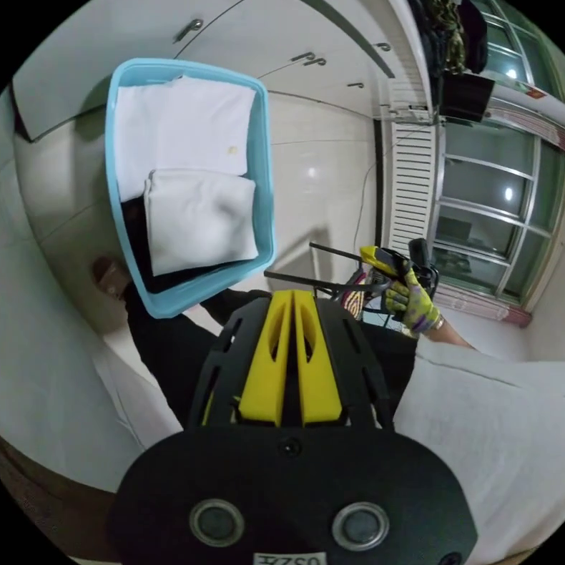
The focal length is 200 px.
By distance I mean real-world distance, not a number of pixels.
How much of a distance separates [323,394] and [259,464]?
0.110ft

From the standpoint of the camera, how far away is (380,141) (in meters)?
1.62

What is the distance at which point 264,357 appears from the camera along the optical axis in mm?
80

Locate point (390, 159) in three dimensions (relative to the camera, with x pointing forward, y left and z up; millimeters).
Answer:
(1660, -1072, 1277)

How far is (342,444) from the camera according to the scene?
1.71 inches

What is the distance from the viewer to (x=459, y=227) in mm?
1845

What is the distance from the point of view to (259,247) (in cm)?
57.7

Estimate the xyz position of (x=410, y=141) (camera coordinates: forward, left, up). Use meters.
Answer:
(1.433, -1.200, 1.385)

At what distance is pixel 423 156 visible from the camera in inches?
56.88

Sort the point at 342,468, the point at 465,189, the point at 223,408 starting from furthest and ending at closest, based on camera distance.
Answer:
the point at 465,189 > the point at 223,408 > the point at 342,468

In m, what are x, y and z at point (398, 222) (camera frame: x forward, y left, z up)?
(1.973, -1.272, 0.691)

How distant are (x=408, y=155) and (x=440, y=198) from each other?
631mm

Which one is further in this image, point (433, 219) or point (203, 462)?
point (433, 219)

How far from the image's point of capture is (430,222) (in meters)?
1.81

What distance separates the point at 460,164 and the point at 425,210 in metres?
0.72

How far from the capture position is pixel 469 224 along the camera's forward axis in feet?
5.71

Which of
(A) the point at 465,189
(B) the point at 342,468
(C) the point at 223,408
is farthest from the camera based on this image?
(A) the point at 465,189

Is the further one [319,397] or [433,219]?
[433,219]

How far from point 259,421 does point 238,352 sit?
0.03 meters

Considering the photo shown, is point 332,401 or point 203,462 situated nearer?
point 203,462

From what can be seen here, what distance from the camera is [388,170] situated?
1.74 metres

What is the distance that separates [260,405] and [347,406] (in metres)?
0.03
